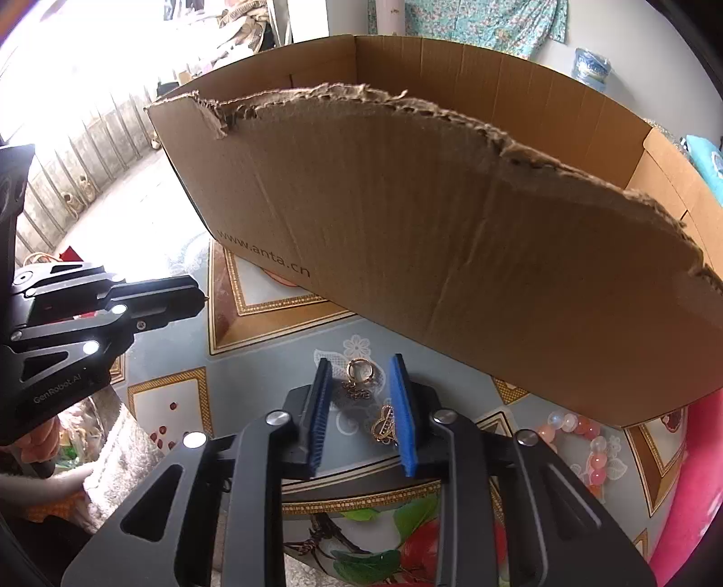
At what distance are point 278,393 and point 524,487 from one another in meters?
0.112

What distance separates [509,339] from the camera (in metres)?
0.092

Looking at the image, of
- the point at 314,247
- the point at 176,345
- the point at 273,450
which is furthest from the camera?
the point at 176,345

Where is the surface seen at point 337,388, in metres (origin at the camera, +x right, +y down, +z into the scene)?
(-0.010, 0.042, 0.127)

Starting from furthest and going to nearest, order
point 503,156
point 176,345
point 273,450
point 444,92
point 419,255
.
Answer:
1. point 444,92
2. point 176,345
3. point 419,255
4. point 273,450
5. point 503,156

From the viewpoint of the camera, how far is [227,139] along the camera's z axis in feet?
0.260

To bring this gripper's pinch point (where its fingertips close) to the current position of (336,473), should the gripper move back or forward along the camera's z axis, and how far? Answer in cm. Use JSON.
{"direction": "back", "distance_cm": 2.4}

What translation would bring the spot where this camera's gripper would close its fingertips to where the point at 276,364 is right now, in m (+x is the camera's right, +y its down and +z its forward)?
(-0.043, -0.003, 0.005)

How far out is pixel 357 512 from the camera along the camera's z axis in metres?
0.094

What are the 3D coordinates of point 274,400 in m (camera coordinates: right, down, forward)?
(-0.040, 0.049, 0.124)

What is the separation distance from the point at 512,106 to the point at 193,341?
305 mm

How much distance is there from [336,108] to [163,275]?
18.7cm

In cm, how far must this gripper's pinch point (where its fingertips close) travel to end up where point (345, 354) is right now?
1.4

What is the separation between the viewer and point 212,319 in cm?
15.1

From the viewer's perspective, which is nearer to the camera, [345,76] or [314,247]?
[314,247]

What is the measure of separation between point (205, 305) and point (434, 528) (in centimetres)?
17.5

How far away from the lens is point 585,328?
0.210 ft

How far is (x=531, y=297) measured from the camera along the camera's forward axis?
2.74 inches

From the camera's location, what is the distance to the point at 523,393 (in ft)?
0.384

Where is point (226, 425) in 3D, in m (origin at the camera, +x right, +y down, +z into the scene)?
(-0.066, 0.063, 0.117)

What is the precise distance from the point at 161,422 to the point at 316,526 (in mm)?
101

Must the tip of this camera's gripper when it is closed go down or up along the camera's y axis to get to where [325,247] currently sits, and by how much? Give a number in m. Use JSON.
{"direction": "up", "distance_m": 0.057}

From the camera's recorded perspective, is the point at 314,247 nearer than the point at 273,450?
No

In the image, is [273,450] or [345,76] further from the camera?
[345,76]

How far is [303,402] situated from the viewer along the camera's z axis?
0.281 feet

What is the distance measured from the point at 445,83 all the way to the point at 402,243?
8.63 inches

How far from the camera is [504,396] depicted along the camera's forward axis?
0.386ft
